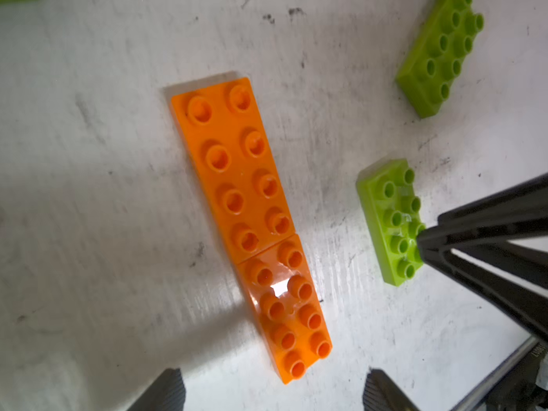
Compared with the jaws, the small green square located at column 431, row 67 is off to the right.
To be level with the orange brick located at column 274, row 275, the gripper must still advance 35 mm.
Before approaching the orange brick located at column 274, row 275, the arm must first move 0 mm to the right and 20 mm up.
Along where the gripper points, the separation between its tips and the small green square located at column 431, row 67 is 103 mm.
